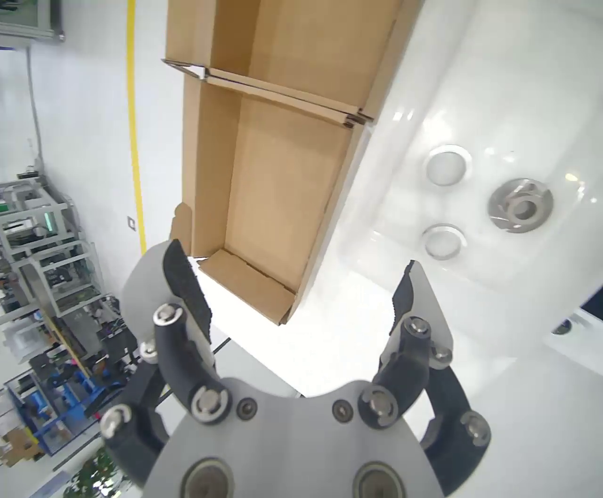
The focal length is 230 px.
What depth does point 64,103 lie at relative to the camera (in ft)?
6.435

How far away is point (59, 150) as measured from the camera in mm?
2354

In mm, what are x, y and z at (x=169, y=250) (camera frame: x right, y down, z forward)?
(-54, -1, 97)

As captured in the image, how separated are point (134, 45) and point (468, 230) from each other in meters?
2.062

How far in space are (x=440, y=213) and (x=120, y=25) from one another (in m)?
2.198

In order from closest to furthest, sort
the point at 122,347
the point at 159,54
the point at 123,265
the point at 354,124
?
the point at 354,124 < the point at 159,54 < the point at 123,265 < the point at 122,347

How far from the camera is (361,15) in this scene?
22.9 centimetres

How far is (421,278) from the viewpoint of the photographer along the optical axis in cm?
10.6

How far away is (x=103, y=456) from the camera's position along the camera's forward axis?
2.829 metres

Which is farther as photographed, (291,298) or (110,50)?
(110,50)

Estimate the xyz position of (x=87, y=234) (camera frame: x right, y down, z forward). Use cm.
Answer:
(-268.3, -23.3, 279.9)

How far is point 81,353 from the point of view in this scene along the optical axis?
2.836 meters

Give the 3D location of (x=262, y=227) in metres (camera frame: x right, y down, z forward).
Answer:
(-0.056, -0.045, 0.411)

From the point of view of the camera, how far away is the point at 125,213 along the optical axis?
209.8cm

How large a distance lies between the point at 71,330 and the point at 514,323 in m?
4.504

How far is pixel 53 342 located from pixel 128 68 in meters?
3.660

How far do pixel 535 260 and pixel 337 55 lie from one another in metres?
0.326

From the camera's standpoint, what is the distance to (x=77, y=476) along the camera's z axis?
2588 mm

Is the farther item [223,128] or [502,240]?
[223,128]

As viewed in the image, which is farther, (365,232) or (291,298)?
(291,298)

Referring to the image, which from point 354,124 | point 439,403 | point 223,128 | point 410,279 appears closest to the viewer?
point 439,403

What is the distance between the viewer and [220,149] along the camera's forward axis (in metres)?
0.366

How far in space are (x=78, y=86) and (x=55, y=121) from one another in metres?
0.811
